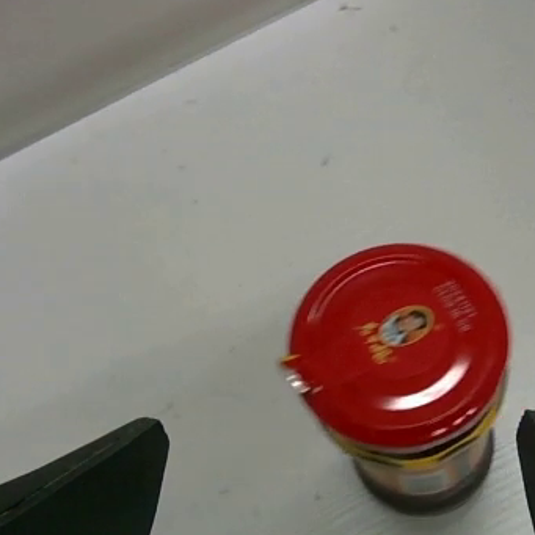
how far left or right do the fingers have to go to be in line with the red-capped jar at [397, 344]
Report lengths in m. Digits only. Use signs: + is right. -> 0.016
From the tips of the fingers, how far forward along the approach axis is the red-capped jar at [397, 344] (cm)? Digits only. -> 3.6
